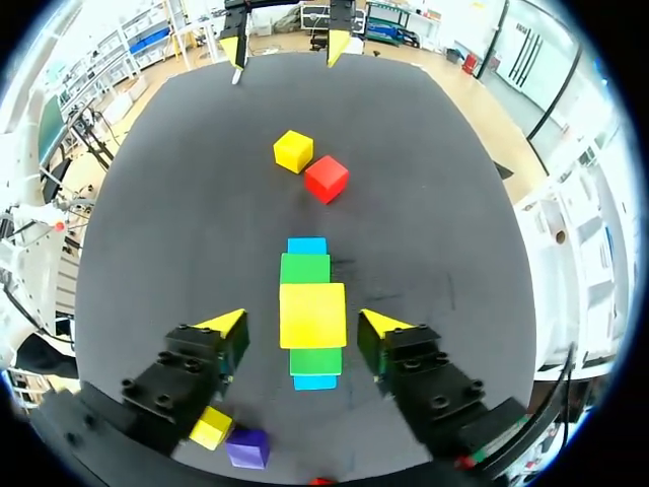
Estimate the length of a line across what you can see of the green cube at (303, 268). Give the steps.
Physical size ≈ 2.9 cm
Edges: (281, 267), (330, 270)
Size in pixels = √((330 - 281)² + (270 - 267)²) = 49 px
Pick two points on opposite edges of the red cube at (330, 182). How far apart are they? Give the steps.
Physical size ≈ 3.9 cm
Edges: (312, 165), (341, 192)
Size in pixels = √((341 - 312)² + (192 - 165)²) = 40 px
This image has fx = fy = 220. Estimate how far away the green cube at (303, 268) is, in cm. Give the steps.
Depth = focal length × physical size / size in pixels = 220 × 2.9 / 49 = 13.0 cm
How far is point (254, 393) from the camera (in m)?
0.144
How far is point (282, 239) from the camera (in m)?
0.197
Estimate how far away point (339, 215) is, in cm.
20.7
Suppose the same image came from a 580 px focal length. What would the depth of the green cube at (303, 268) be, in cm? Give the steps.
Depth = focal length × physical size / size in pixels = 580 × 2.9 / 49 = 34.3 cm
